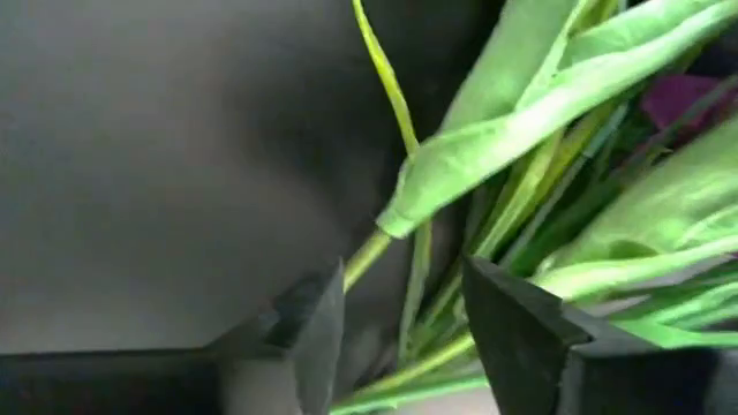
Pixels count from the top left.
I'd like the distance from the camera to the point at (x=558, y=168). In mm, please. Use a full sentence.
The depth of the point at (x=558, y=168) is 99 mm.

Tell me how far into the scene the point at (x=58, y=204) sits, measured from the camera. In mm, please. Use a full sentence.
Looking through the camera, the point at (x=58, y=204) is about 115 mm away.

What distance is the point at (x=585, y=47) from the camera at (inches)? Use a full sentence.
Seen from the camera, the point at (x=585, y=47) lies at a depth of 3.1 in.

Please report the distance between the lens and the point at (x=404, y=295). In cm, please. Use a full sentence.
The point at (x=404, y=295) appears at a camera distance of 12.8 cm.

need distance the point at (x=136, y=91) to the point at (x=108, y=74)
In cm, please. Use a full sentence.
The real-world distance between the point at (x=136, y=91) and the point at (x=108, y=74) is approximately 0.7 cm.

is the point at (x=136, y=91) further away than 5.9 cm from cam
Yes

